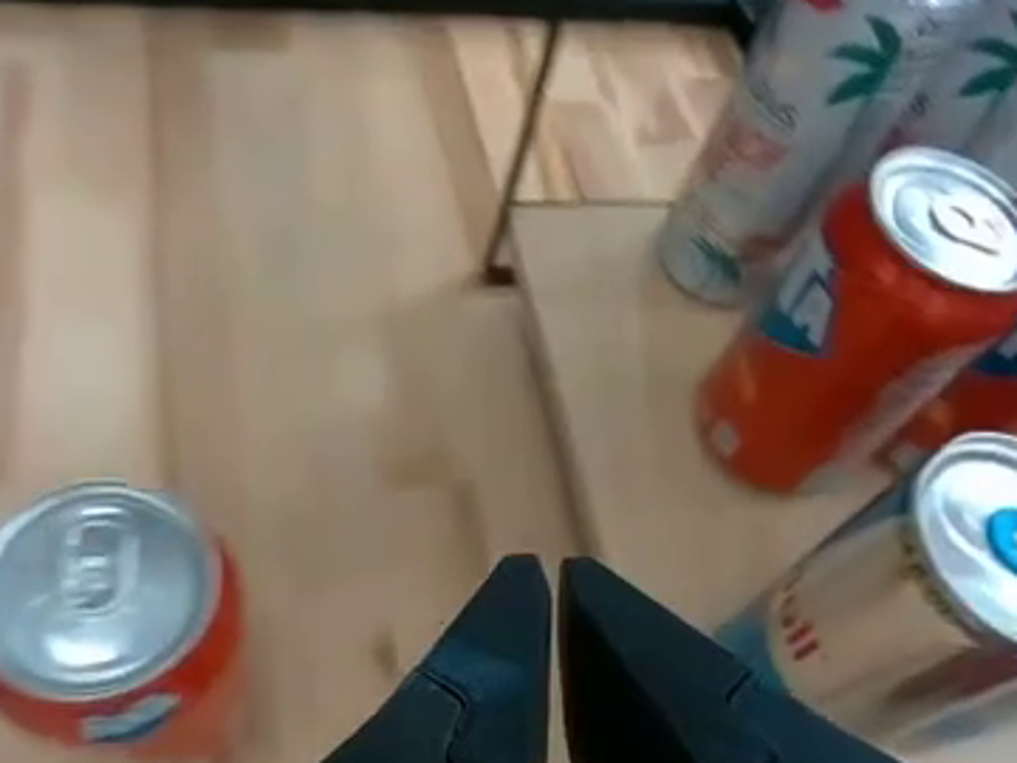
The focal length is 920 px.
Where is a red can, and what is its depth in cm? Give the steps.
Position in the image: (105, 620)
Edge pixels: (86, 743), (126, 483)
Span in pixels = √((126 - 86)² + (743 - 483)²) = 263 px
Real span ≈ 6.0 cm
Depth = focal length × real span / span in pixels = 920 × 6.0 / 263 = 21.0 cm
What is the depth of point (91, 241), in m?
0.41
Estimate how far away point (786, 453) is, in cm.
32.3
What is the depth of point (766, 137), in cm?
32.1
